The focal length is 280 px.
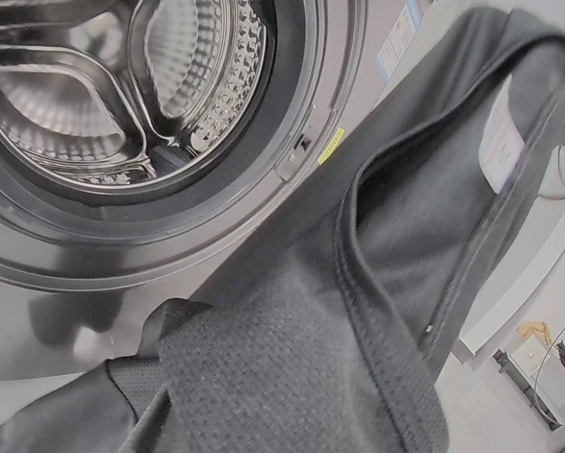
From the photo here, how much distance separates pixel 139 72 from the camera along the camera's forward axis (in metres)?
0.38

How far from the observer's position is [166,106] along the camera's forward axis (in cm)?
47.2

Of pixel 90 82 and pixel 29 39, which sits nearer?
pixel 29 39

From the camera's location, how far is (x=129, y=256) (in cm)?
26.1

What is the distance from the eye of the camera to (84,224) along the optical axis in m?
0.20

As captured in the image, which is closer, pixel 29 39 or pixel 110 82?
pixel 29 39

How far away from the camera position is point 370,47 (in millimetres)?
294

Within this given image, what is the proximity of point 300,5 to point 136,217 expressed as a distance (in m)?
0.26

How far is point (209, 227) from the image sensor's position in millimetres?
314

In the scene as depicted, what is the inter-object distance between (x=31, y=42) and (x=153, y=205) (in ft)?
1.04

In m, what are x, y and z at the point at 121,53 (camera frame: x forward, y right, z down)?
(0.337, -0.240, -0.276)

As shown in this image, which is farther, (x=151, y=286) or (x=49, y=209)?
(x=151, y=286)

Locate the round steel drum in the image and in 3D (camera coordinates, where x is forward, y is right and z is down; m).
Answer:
(118,40), at (0.320, -0.236, -0.290)

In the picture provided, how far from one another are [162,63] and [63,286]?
40.3 centimetres

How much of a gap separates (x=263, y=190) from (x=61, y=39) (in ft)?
1.22

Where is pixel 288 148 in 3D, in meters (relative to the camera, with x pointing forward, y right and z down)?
(0.318, 0.009, -0.089)

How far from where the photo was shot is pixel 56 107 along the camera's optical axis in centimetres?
32.0

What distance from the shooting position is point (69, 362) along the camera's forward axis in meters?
0.30
